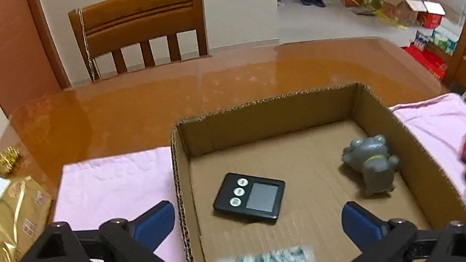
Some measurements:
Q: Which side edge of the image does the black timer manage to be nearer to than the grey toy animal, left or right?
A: Left
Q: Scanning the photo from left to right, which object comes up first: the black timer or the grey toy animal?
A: The black timer
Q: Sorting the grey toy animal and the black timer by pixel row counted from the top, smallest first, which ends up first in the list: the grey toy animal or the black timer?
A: The grey toy animal
